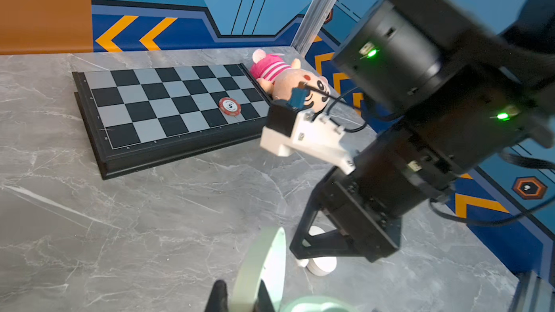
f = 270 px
- the chessboard measured width: 6.3 inches
- front-most of the plush doll, the red chip: the red chip
